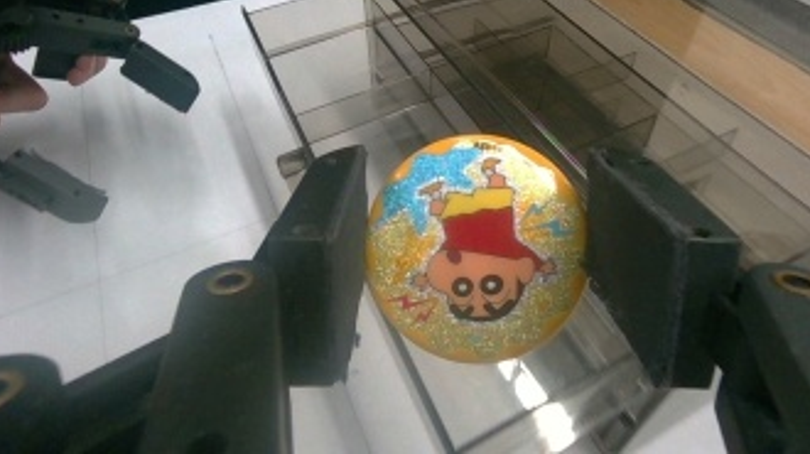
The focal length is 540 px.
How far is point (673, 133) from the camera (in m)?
0.21
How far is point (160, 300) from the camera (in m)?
0.26
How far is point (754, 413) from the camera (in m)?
0.06
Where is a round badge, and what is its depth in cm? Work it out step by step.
Pixel: (477, 278)
Edges: (476, 136), (476, 361)
Span in the image = 361 − 136 = 225 px
Physical span ≈ 3.7 cm
Depth = focal length × physical span / span in the image = 540 × 3.7 / 225 = 8.9 cm
